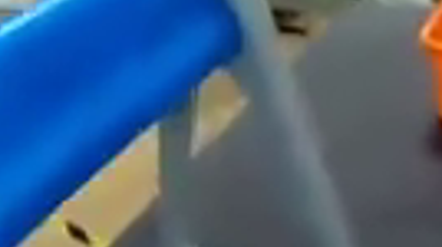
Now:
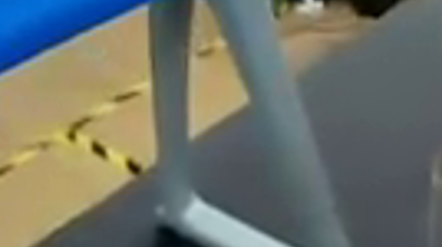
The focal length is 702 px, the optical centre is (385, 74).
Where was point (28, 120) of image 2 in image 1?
out of view
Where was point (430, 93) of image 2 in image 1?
[374, 119]
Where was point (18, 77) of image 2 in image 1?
out of view
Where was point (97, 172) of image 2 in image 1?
out of view
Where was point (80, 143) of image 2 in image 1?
out of view
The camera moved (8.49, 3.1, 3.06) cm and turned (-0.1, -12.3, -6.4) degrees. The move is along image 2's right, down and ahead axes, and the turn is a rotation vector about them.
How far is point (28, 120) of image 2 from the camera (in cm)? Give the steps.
Same point in image 1: out of view, so can't triangulate
Depth by eye ≈ 215.5 cm
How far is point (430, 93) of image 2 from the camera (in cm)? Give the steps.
Same point in image 1: (374, 119)
Lens distortion: small
Corrected for the turn = (374, 119) rotated by (0.1, 12.3, 6.4) degrees = (521, 126)
Parallax in x = 521 - 430 = 91 px
Pixels from centre = 521 - 385 = 136 px
Depth = (focal length × move right - pixels from centre × move ahead) / parallax = (702 × 8.49 - 136 × 3.06) / 91 = (5959.98 - 416.16) / 91 = 5543.82 / 91 = 60.9 cm
